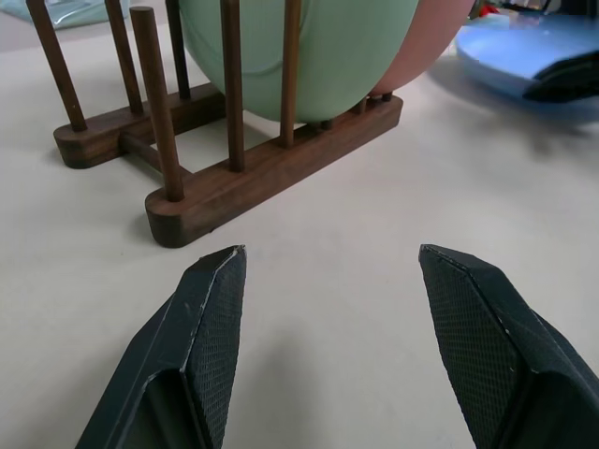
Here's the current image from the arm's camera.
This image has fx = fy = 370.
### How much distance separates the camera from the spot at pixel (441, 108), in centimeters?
32.4 cm

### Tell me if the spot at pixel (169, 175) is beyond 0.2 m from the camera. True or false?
false

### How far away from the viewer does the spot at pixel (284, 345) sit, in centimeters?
13.3 cm

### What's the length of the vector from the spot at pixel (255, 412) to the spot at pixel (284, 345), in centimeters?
2.6 cm

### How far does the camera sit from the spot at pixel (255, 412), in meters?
0.114 m

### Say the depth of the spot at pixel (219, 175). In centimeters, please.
18.6 cm

